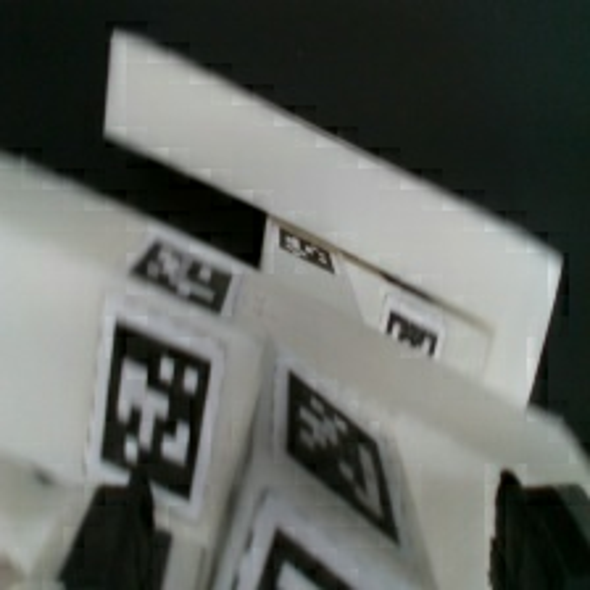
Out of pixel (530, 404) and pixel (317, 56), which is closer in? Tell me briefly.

The nearer one is pixel (317, 56).

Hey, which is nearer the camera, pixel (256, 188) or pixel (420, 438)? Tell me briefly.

I'd say pixel (420, 438).

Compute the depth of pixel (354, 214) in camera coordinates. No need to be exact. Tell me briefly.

Approximately 155 millimeters.

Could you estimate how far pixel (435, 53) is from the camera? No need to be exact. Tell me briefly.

Somewhere near 172 millimeters.

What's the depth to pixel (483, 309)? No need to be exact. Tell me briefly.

The camera is 163 millimeters from pixel (483, 309).

